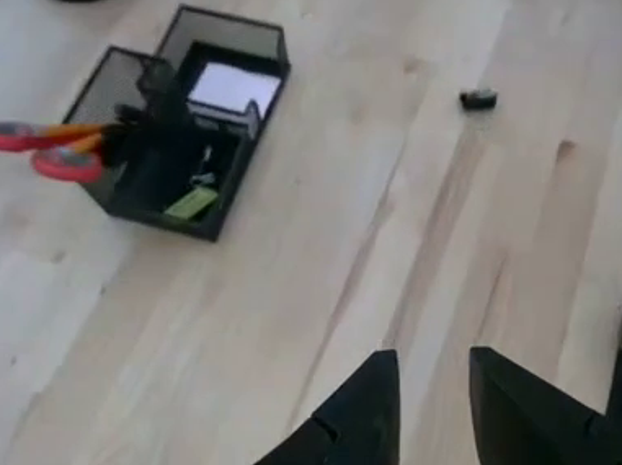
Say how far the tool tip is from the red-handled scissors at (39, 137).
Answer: approximately 34.4 cm
